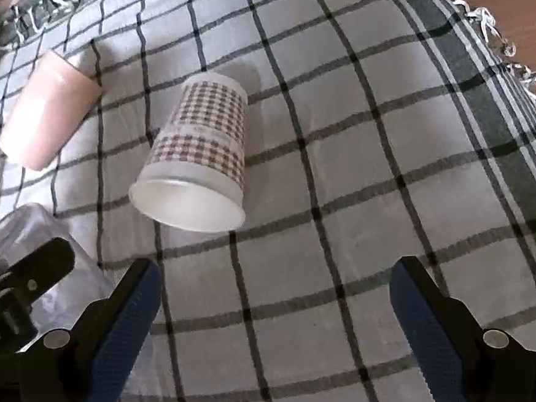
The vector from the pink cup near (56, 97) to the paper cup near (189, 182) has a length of 0.193 metres.
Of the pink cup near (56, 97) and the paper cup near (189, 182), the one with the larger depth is the pink cup.
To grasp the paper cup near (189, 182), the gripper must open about 0.058 metres.
